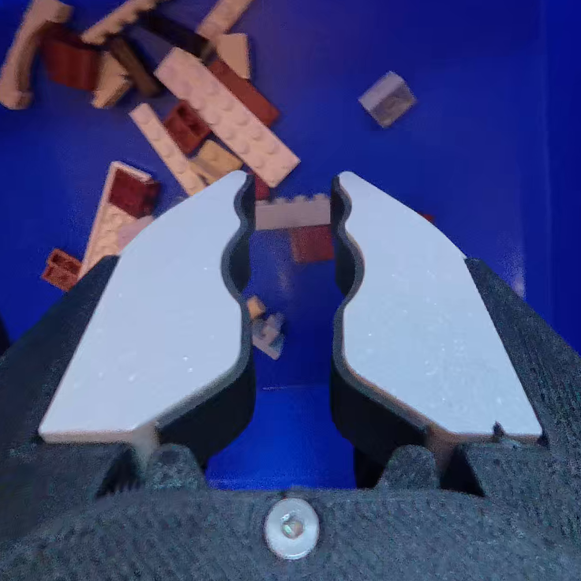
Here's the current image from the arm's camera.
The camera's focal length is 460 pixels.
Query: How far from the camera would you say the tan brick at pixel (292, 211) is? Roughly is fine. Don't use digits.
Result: One hundred eighty-one millimetres
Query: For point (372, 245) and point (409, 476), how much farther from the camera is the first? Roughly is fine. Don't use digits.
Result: Thirty-five millimetres
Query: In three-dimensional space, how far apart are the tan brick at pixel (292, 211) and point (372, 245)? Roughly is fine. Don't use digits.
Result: Eighty-eight millimetres
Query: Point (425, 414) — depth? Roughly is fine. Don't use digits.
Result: Sixty-nine millimetres
